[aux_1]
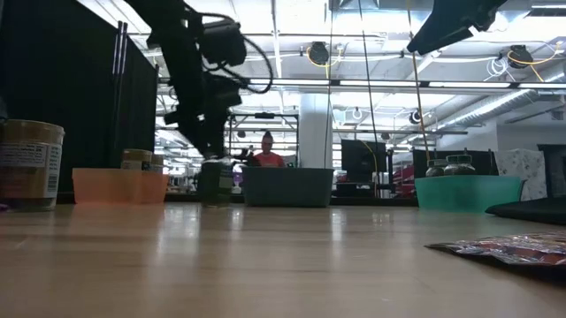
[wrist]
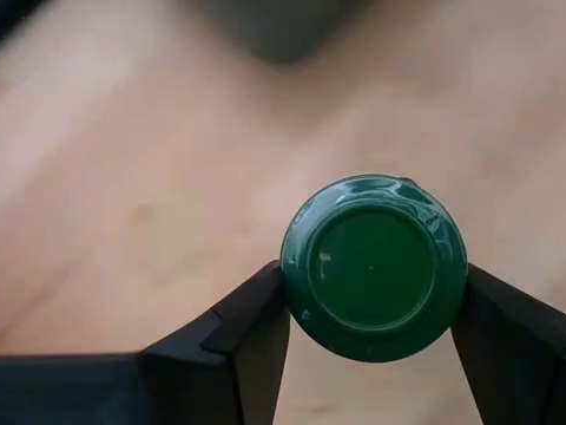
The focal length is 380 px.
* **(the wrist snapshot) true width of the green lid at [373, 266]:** 4 centimeters
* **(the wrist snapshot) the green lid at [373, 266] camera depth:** 9 centimeters
